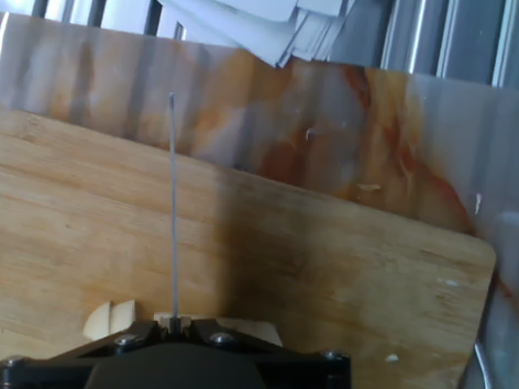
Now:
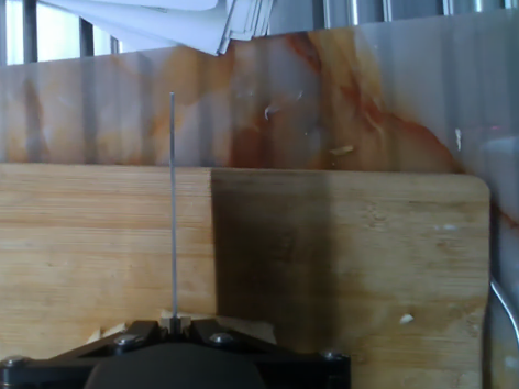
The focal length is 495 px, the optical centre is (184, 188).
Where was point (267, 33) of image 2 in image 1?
[327, 59]
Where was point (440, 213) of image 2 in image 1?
[447, 268]
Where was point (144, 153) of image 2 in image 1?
[182, 142]
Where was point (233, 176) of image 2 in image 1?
[264, 186]
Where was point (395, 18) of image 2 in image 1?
[447, 76]
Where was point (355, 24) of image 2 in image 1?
[410, 72]
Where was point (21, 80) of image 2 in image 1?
[80, 41]
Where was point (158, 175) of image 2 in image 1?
[192, 166]
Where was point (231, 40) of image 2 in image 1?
[292, 56]
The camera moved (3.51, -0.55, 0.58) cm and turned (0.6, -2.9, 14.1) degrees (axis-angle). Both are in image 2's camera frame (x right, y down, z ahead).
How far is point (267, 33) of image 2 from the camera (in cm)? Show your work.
Match in image 1: (327, 59)
Lens distortion: small
With the camera's turn undone = (327, 59) rotated by (-0.6, 2.9, -14.1) degrees = (318, 28)
Shift in x = 318 - 267 = 51 px
Pixels from centre = 318 - 184 = 134 px
Depth = (focal length * move right - pixels from centre * move ahead) / shift = (495 * 3.51 - 134 * 0.58) / 51 = (1737.45 - 77.72) / 51 = 1659.73 / 51 = 32.5 cm
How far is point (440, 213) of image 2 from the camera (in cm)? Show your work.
Match in image 1: (447, 268)
Lens distortion: small
With the camera's turn undone = (447, 268) rotated by (-0.6, 2.9, -14.1) degrees = (493, 204)
Shift in x = 493 - 440 = 53 px
Pixels from centre = 493 - 184 = 309 px
Depth = (focal length * move right - pixels from centre * move ahead) / shift = (495 * 3.51 - 309 * 0.58) / 53 = (1737.45 - 179.22) / 53 = 1558.23 / 53 = 29.4 cm
